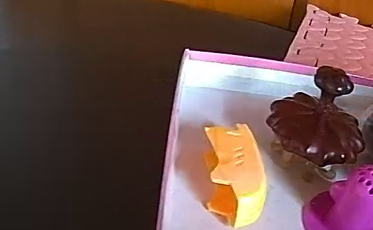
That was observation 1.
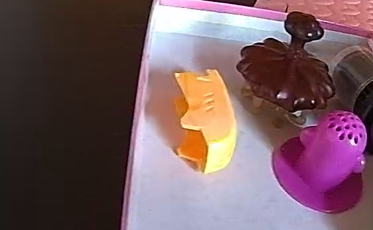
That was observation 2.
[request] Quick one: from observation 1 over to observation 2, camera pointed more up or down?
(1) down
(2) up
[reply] 1
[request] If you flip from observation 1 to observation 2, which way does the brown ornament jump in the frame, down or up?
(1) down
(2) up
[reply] 2
